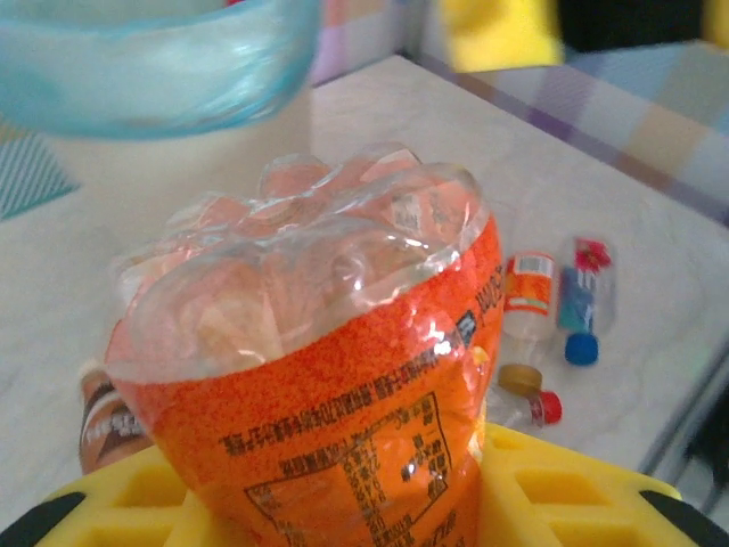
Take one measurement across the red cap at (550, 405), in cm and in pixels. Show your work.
Real size ≈ 2.8 cm
Endpoints: (548, 391), (554, 423)
Size in the image = sqrt((554 - 548)^2 + (423 - 391)^2) = 33 px
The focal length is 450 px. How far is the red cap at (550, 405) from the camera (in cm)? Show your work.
Distance = focal length * real size / size in the image = 450 * 2.8 / 33 = 38.2 cm
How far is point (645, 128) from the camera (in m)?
0.69
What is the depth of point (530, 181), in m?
0.65
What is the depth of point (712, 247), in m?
0.58
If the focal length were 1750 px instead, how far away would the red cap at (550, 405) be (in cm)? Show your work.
Distance = focal length * real size / size in the image = 1750 * 2.8 / 33 = 148.5 cm
